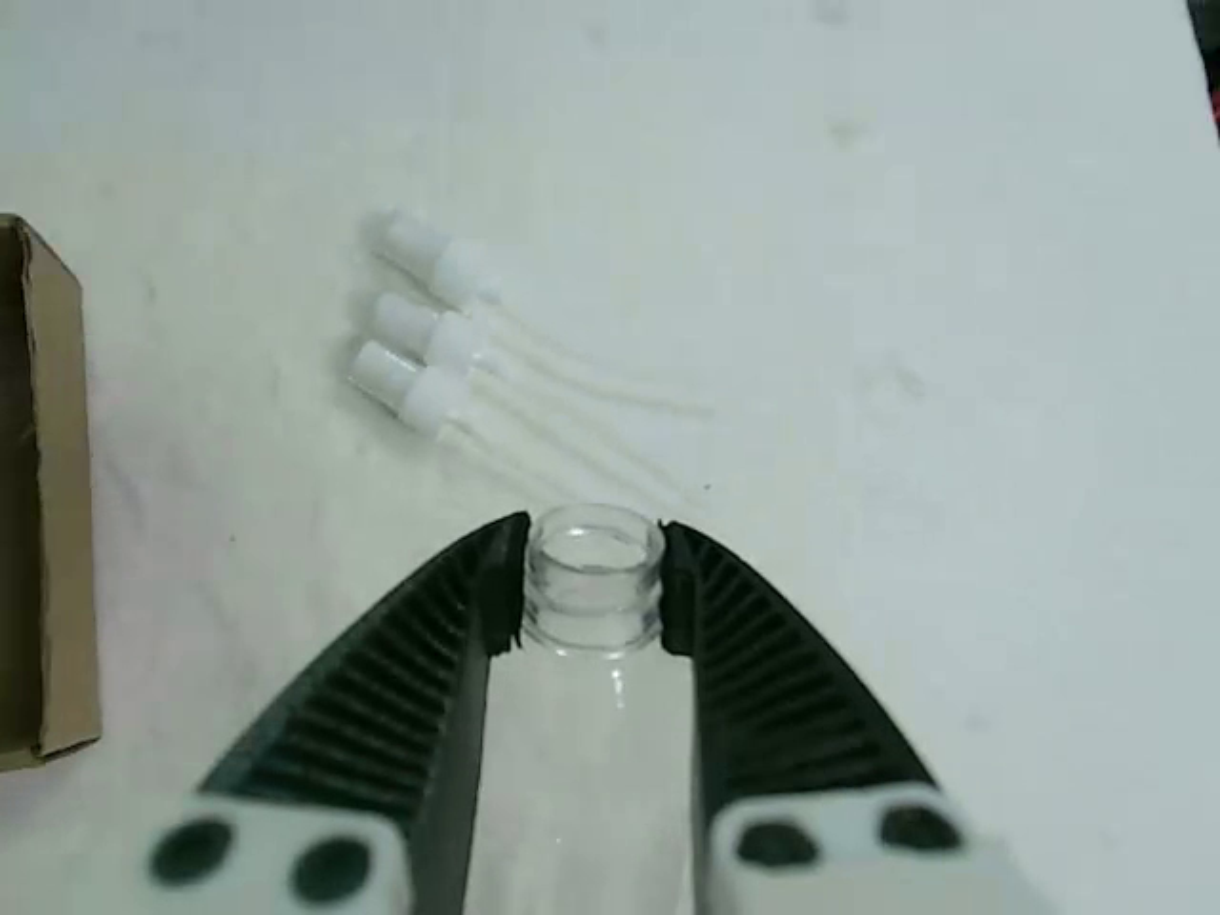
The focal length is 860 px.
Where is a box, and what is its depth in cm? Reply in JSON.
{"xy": [56, 513], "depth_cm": 25.6}
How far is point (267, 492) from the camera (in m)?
0.300
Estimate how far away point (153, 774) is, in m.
0.271
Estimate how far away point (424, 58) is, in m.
0.356
